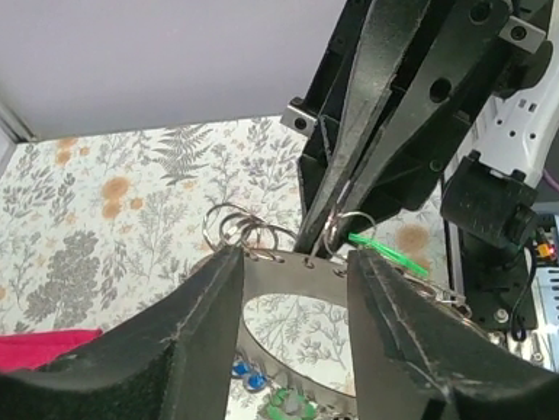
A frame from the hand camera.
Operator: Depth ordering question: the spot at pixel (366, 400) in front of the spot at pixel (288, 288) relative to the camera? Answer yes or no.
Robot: Yes
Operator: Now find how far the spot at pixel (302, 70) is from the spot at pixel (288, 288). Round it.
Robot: 28 in
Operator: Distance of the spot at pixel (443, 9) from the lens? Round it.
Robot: 8 in
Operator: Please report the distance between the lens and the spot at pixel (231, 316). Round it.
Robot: 5 in
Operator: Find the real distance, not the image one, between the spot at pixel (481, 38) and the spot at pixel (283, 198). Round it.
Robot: 22 in
